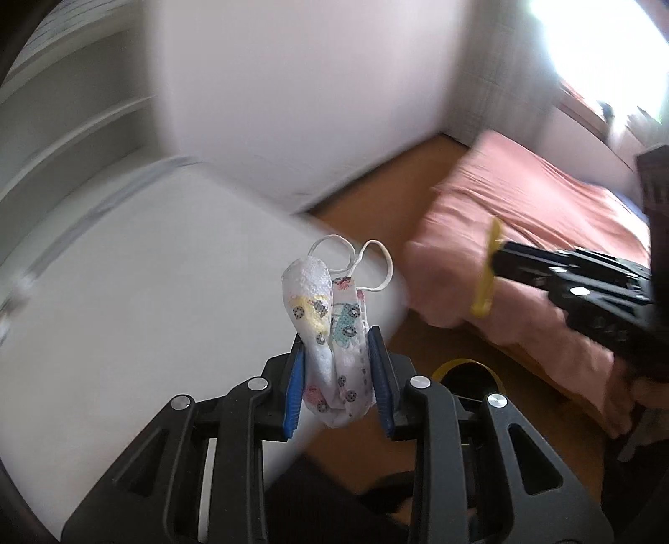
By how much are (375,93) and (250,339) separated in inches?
52.41

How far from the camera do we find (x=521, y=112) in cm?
174.5

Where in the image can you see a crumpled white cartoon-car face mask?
(330,334)

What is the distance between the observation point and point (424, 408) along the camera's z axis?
6.7 cm

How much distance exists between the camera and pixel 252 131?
0.67 meters

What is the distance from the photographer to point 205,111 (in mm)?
498

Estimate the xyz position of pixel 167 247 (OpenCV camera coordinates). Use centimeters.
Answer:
(-17.8, -2.5, 22.8)

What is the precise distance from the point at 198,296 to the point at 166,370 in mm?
71

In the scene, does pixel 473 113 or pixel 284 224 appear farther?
pixel 473 113

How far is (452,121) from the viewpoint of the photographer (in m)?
2.32

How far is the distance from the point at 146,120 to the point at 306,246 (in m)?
0.41

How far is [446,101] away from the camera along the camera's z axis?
2.01m

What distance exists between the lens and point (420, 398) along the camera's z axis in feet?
0.23

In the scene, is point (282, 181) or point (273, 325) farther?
point (282, 181)

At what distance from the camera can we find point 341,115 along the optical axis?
98.0cm

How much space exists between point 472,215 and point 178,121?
0.87 m

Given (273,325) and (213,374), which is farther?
(273,325)

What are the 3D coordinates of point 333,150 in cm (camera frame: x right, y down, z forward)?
(-1.1, -54.8, 108.8)
